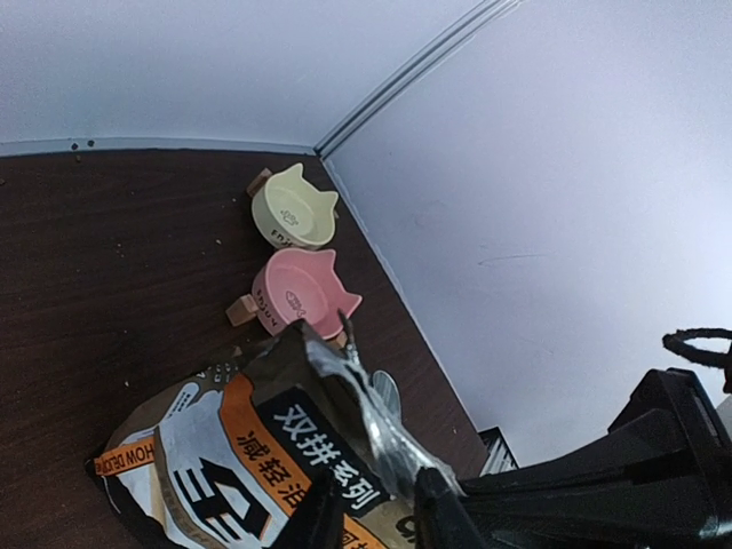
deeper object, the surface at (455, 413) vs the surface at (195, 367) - the surface at (455, 413)
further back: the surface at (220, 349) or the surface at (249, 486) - the surface at (220, 349)
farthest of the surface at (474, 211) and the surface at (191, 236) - the surface at (474, 211)
